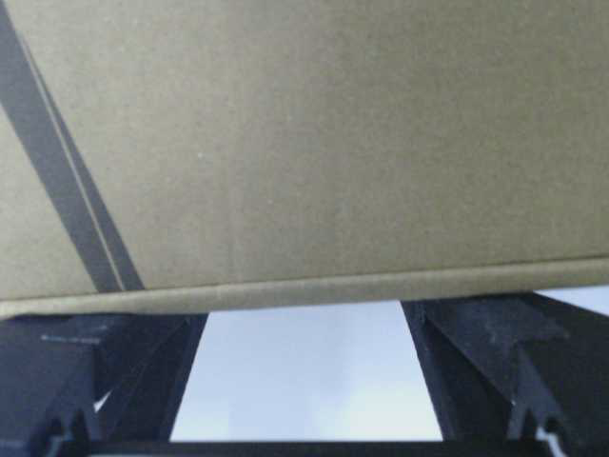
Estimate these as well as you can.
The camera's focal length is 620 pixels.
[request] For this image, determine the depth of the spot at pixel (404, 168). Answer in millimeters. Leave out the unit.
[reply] 92
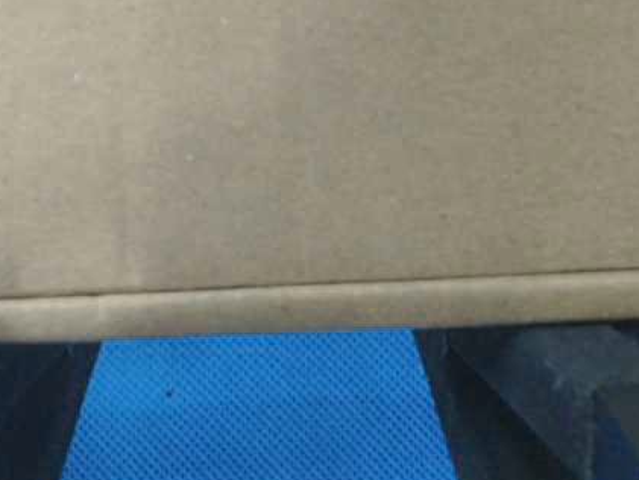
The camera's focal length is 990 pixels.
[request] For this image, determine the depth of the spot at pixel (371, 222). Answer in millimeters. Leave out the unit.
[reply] 97
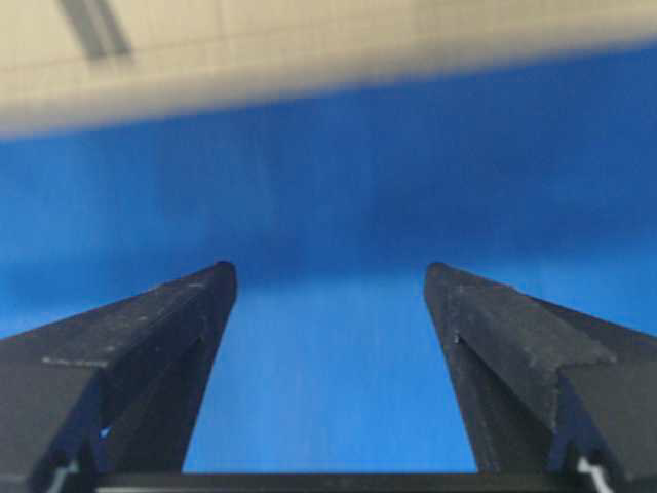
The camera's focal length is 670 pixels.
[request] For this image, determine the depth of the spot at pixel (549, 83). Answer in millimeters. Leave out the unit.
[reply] 192
